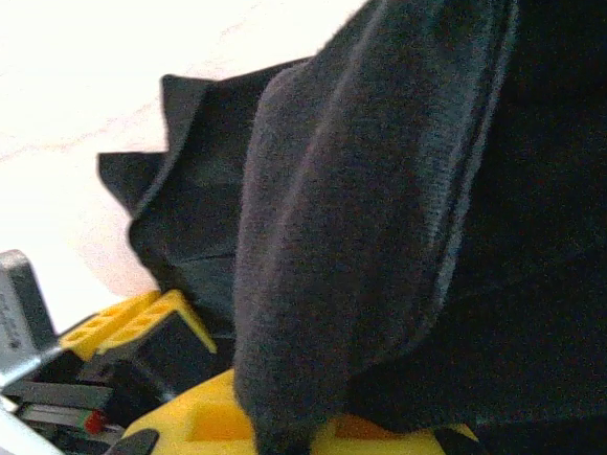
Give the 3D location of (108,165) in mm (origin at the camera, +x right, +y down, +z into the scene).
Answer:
(-109, -34, 224)

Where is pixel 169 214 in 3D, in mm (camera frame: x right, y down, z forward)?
(-71, -7, 214)

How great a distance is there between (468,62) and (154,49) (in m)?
0.198

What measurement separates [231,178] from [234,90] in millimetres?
43

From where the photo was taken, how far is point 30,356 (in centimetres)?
15.0

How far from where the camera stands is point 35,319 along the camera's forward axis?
6.09 inches

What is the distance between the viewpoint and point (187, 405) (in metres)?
0.070

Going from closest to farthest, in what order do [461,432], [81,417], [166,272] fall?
1. [461,432]
2. [81,417]
3. [166,272]

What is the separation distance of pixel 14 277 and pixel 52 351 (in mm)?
44

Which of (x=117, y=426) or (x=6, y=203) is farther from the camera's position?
(x=6, y=203)

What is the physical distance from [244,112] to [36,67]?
5.44 inches

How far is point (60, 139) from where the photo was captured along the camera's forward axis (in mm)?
240

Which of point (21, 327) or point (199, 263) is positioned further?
point (199, 263)

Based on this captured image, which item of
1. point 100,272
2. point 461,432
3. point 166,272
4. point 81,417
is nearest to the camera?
point 461,432

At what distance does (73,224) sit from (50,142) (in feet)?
0.168

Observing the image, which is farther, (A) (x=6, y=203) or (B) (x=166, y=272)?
(A) (x=6, y=203)

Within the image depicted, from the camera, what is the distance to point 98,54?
0.733ft

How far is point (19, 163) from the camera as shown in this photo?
0.820 feet

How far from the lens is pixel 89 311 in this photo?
0.261 m

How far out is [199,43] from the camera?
0.210m

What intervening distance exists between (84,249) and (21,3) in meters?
0.146

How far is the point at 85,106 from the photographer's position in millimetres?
232

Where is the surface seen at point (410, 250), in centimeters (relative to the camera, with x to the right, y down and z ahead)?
(1.7, 0.4, 6.6)
